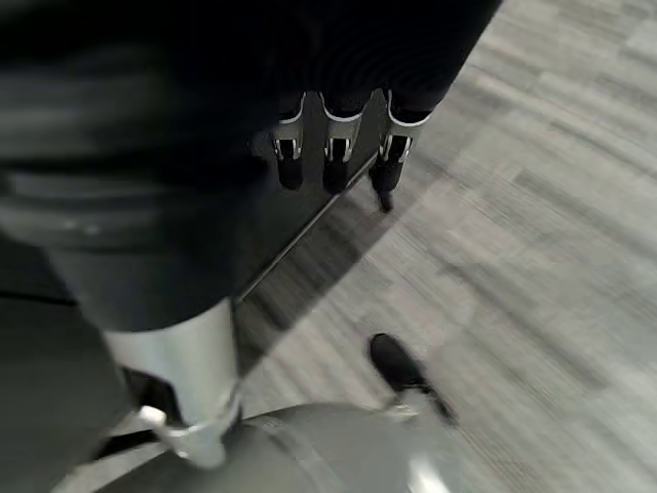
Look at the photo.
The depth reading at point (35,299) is 26.3 cm.
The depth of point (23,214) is 6.1 cm.
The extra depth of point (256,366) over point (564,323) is 14.7 cm.
